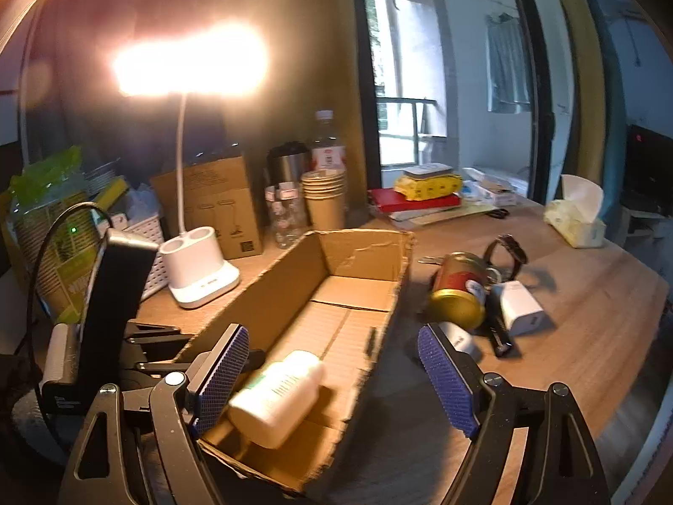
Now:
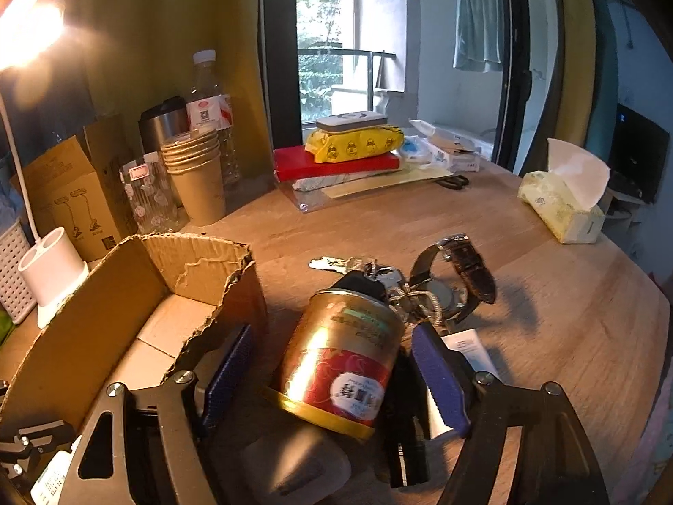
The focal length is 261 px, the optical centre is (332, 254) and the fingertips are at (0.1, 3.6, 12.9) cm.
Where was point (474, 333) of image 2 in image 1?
[520, 282]
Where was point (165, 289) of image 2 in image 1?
[326, 272]
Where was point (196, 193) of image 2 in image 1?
[329, 215]
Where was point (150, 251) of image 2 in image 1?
[324, 243]
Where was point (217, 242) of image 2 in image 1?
[388, 232]
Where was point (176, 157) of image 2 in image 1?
[316, 187]
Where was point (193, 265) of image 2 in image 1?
[363, 250]
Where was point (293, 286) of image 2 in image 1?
[413, 271]
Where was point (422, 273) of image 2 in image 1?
[488, 261]
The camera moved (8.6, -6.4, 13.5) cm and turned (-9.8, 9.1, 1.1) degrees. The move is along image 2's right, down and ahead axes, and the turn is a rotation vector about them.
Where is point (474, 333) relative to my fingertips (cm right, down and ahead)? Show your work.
Match in image 1: (520, 282)
Lens distortion: large, but it has little effect on this depth
With the camera's turn undone = (520, 282) rotated by (9.8, -9.1, -1.1) degrees = (463, 234)
Parallax in y = 234 − 333 = -99 px
Pixels from centre = 234 − 254 = -20 px
Depth = (focal length × move down − pixels from centre × move ahead) / parallax = (261 × (-6.4) − (-20) × 13.5) / (-99) = (-1670.4 − (-270)) / (-99) = -1400.4 / (-99) = 14.1 cm
Right of the camera ≈ 8.9 cm
Down from the camera ≈ 5.0 cm
From the fingertips = (right, down, depth) − fingertips = (8.9, 5.0, 14.1) − (0.1, 3.6, 12.9) = (8.8, 1.4, 1.2) cm
If I closed now, would that point be between the fingertips? no
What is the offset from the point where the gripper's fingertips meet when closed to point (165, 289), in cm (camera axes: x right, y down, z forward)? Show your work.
Match in image 1: (326, 272)
Lens distortion: too large to triangulate
Estimated depth ≈ 19.2 cm
Right of the camera ≈ -14.6 cm
Down from the camera ≈ 3.1 cm
From the fingertips = (right, down, depth) − fingertips = (-14.6, 3.1, 19.2) − (0.1, 3.6, 12.9) = (-14.7, -0.5, 6.3) cm
If I closed now, would that point be between the fingertips? no
